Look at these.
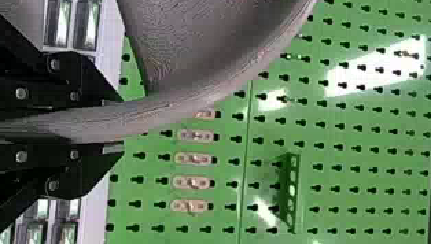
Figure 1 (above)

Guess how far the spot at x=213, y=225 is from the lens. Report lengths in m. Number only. 0.637
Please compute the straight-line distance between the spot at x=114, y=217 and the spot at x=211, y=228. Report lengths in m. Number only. 0.199
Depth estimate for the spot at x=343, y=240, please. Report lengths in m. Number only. 0.670
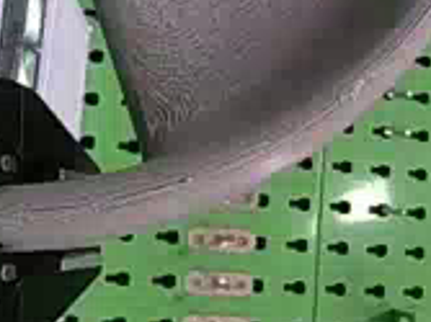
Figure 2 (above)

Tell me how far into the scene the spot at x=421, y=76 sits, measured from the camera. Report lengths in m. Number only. 0.694
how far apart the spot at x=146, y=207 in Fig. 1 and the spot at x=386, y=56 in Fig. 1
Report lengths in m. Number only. 0.665
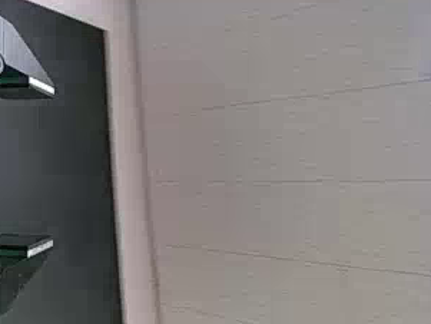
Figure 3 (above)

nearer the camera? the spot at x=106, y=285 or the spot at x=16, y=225 spot at x=16, y=225
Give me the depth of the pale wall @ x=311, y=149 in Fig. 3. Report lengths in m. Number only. 1.107
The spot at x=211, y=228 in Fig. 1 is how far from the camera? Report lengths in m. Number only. 0.645
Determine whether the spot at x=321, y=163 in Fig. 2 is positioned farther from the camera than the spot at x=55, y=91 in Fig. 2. yep
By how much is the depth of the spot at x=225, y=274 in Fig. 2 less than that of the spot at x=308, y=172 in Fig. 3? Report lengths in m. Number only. 0.478
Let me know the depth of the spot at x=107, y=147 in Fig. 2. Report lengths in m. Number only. 0.661
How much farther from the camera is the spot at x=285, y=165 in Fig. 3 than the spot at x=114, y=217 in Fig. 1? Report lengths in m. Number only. 0.533
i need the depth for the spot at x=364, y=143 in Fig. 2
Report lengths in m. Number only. 0.675
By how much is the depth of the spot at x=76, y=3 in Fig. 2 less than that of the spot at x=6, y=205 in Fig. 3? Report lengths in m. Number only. 0.166
